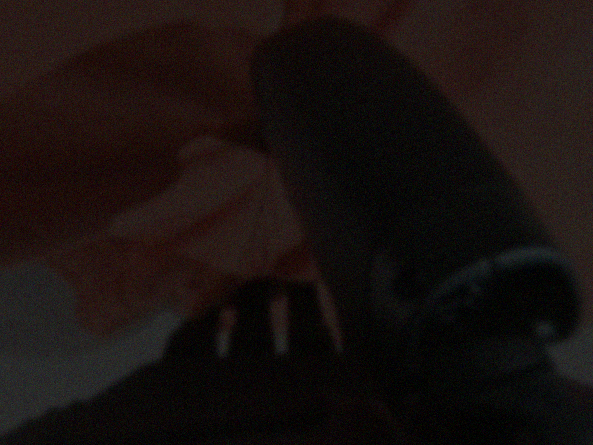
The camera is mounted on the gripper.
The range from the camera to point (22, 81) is 0.09 metres.
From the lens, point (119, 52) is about 0.09 metres away.
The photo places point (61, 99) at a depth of 0.09 metres.
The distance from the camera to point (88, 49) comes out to 0.09 metres.
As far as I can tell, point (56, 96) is 0.09 metres from the camera.
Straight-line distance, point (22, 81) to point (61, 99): 0.01 metres.
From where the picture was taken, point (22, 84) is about 0.09 metres away.
